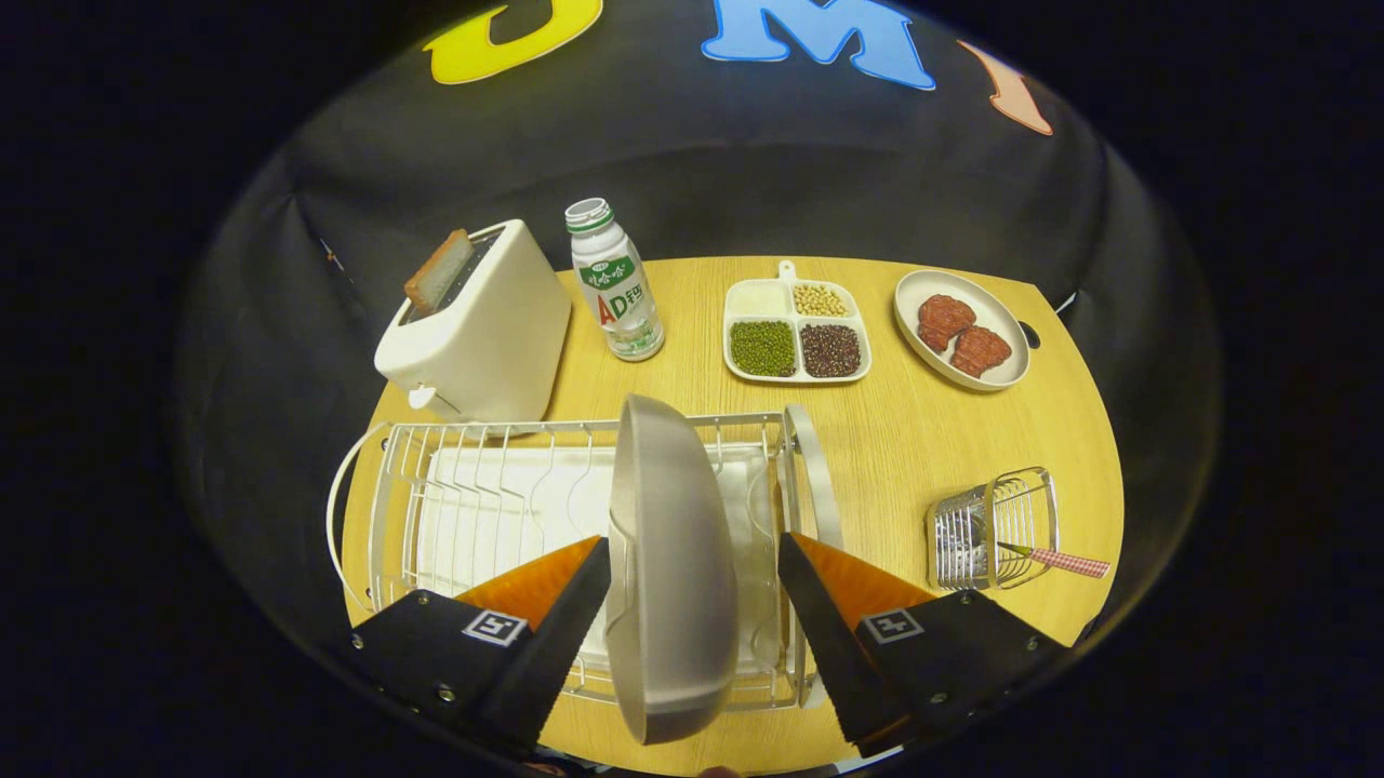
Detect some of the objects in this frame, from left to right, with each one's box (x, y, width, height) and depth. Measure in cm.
1. white wire dish rack: [327, 405, 515, 306]; 29.2 cm
2. white toaster: [374, 219, 198, 203]; 24.8 cm
3. bread slice: [404, 229, 71, 88]; 22.4 cm
4. white plastic bottle: [564, 198, 101, 163]; 25.8 cm
5. white divided plate: [722, 260, 149, 124]; 39.9 cm
6. white divided plate: [894, 270, 136, 121]; 39.2 cm
7. brown meat patty: [918, 294, 58, 59]; 35.7 cm
8. brown meat patty: [950, 326, 62, 52]; 32.6 cm

